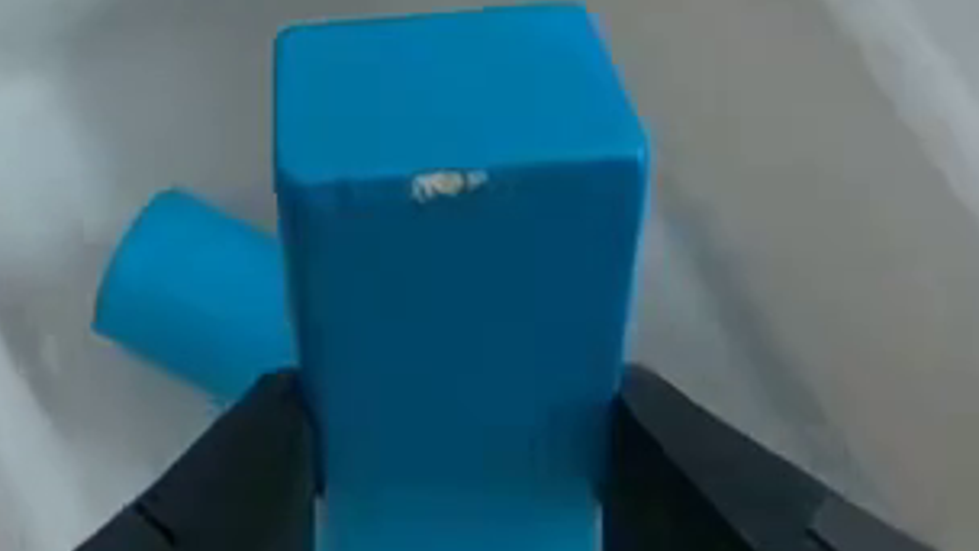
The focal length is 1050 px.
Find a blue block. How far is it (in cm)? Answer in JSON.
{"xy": [462, 133], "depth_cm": 8.3}
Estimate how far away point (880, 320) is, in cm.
16.5
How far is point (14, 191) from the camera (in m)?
0.217
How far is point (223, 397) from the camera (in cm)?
19.1
